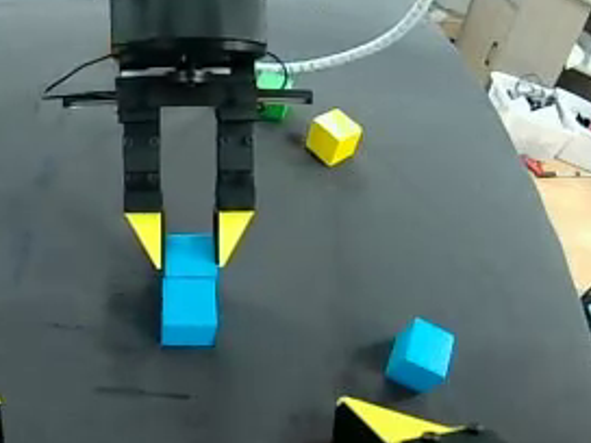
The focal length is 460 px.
**Judging from the image, how far is the spot at pixel column 518, row 64 from the spot at pixel column 135, row 348? Report lengths in centimeters.**
208.4 cm

**Is it the case that the spot at pixel column 151, row 55 lies farther from the camera than the spot at pixel column 135, row 348? Answer yes or no.**
no

**Give me the difference in range between the spot at pixel column 333, row 94 and the spot at pixel column 494, row 415, the first being farther. Report lengths in centimeters.**
17.4 cm

**How much more remote from the camera is the spot at pixel column 518, row 64 than the spot at pixel column 242, row 209? Report lengths in centimeters.**
156.1 cm

**Need depth of the spot at pixel column 137, row 322 from the camera. Report lengths in centimeters.**
26.0 cm

